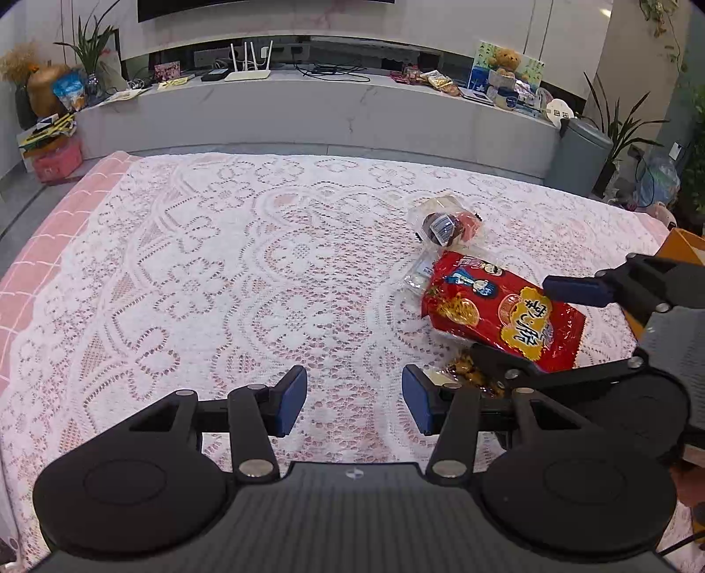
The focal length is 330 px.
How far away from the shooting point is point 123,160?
0.390 meters

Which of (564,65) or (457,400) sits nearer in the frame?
(457,400)

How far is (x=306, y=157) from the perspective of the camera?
407 millimetres

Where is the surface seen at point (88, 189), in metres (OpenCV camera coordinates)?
(-0.380, -0.151, 0.337)

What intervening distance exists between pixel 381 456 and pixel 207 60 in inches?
69.80

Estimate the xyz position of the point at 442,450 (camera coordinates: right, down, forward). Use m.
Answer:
(0.020, 0.035, 0.066)

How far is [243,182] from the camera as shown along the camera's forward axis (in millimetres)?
353

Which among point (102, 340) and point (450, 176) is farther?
point (450, 176)

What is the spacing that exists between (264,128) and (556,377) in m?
1.478

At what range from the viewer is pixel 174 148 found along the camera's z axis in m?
1.293

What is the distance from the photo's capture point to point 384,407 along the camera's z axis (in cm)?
19.6

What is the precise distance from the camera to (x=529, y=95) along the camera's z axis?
1.226 metres

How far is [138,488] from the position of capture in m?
0.046

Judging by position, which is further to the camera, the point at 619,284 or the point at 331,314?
the point at 331,314

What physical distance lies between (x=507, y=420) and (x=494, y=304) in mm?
125

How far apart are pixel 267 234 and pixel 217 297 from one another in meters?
0.084

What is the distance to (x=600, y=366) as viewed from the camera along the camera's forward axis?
4.26 inches
